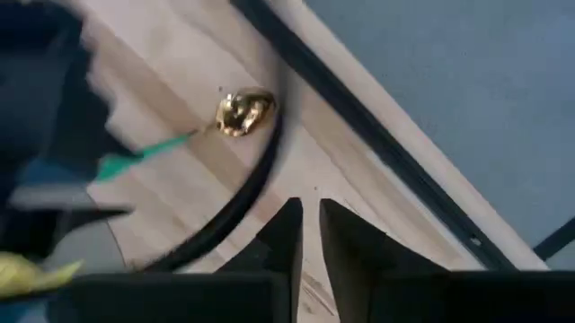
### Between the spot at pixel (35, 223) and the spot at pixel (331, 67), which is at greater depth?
The spot at pixel (331, 67).

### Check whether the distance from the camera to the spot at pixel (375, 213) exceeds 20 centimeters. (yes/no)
Yes.

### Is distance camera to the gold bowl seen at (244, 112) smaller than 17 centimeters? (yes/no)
No.

